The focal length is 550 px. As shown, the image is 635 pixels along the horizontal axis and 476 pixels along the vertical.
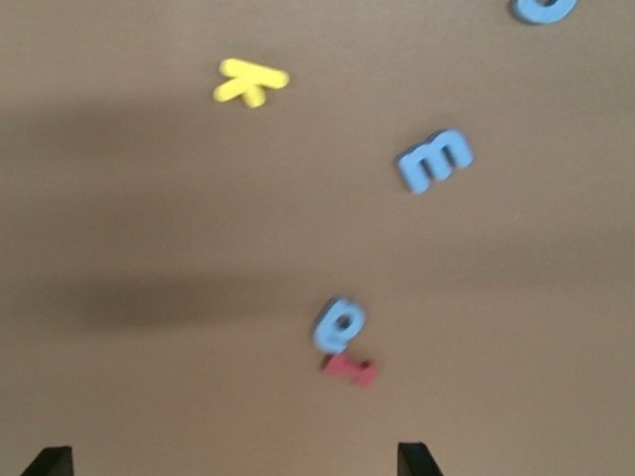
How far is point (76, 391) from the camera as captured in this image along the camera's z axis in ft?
1.10

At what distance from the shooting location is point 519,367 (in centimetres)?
37.1

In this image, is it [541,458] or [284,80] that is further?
[541,458]

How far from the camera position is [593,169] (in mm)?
332

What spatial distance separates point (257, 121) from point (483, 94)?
12.4 centimetres

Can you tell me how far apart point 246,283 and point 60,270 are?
0.11m

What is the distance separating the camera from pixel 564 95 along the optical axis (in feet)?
1.04

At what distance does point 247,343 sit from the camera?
34.0 centimetres

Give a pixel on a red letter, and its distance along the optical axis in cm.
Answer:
[351,370], 35.0 cm

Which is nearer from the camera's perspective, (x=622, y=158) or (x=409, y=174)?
(x=409, y=174)

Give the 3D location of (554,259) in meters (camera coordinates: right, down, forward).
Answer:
(0.145, 0.013, 0.348)

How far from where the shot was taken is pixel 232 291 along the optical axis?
32.8cm

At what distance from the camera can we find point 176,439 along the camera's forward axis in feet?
1.17

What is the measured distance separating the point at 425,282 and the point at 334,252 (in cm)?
6.0

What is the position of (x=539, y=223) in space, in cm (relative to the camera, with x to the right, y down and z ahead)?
(13.1, -0.8, 33.9)

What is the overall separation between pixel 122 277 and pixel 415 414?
0.697 feet

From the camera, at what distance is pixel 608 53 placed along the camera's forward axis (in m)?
0.31

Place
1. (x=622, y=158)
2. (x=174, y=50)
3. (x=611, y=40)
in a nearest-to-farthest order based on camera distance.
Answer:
(x=174, y=50), (x=611, y=40), (x=622, y=158)
